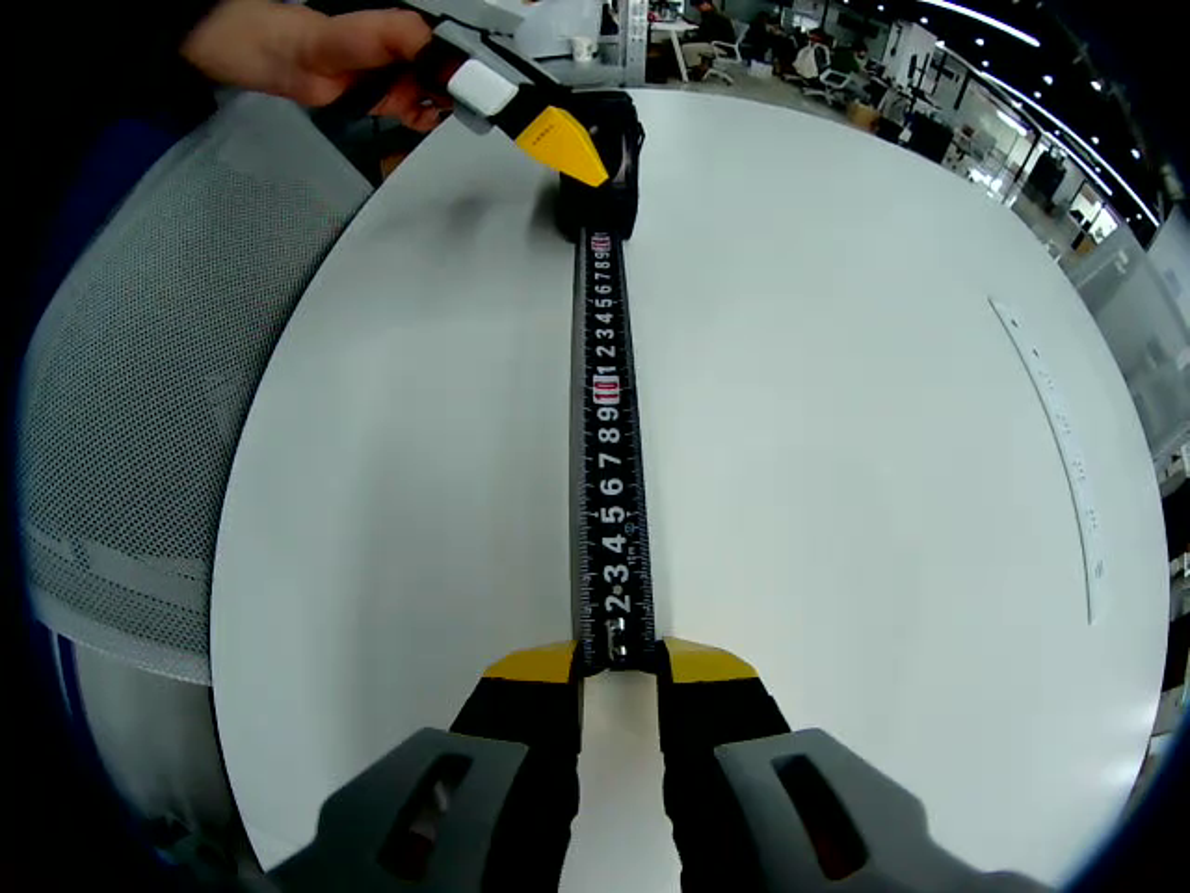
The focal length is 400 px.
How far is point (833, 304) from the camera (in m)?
0.190
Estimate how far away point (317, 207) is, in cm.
23.0
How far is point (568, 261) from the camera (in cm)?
20.2
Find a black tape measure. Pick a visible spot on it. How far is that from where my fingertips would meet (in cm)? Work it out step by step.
Where the fingertips would meet: pixel (621, 637), depth ≈ 12.5 cm
Black tape measure: pixel (614, 577), depth ≈ 11.6 cm
Forward = object depth - fingertip depth = 11.6 - 12.5 = -0.9 cm
Right of the fingertips ≈ -0.3 cm
Down from the fingertips ≈ -2.5 cm
Distance = √(forward² + right² + down²) = √((-0.9)² + (-0.3)² + (-2.5)²) = 2.7 cm
